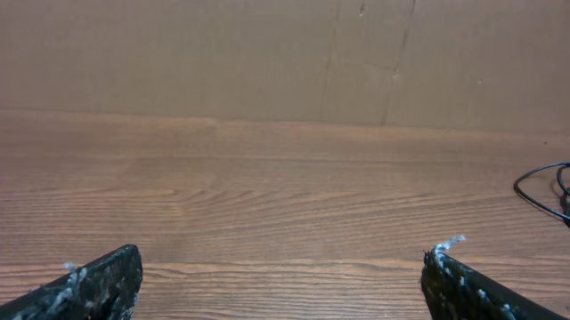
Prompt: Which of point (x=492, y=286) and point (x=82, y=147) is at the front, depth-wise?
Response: Point (x=492, y=286)

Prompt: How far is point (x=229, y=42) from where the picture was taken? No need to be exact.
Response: Around 539 mm

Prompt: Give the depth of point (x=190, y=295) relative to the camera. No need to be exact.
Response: Around 258 mm

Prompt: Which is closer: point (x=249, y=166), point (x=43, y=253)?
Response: Point (x=43, y=253)

